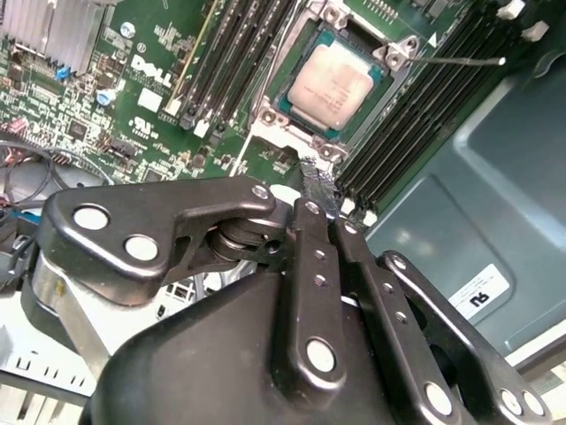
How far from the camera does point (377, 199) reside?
0.263 metres

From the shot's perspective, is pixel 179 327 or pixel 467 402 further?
pixel 467 402

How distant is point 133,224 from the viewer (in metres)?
0.073

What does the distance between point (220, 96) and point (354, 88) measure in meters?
0.084

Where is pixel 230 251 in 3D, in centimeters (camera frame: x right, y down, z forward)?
(-1.6, 1.3, 11.0)

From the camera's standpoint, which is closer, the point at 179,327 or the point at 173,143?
the point at 179,327

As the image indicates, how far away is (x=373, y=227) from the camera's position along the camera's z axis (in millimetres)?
276

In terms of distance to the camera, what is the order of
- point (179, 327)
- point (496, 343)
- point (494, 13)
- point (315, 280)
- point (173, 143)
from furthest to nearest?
point (173, 143) > point (494, 13) > point (496, 343) > point (315, 280) > point (179, 327)

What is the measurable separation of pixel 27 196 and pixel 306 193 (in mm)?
233

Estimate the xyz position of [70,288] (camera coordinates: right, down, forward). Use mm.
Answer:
(-40, 15, 66)

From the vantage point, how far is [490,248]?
176mm

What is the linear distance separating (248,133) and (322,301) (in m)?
0.183

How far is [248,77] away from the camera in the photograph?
21.6 centimetres

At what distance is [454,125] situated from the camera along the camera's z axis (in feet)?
0.775

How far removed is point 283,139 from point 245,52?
0.188 ft

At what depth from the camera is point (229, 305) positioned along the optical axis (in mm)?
72

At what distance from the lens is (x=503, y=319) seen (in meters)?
0.153

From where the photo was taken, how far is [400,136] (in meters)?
0.237

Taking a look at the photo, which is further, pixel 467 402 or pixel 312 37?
pixel 312 37

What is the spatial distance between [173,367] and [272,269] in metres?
0.064

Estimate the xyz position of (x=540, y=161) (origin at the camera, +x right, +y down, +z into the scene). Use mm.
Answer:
(132, -25, 177)

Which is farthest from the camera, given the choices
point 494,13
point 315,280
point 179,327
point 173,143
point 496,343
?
point 173,143

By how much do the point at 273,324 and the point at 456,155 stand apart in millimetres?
205
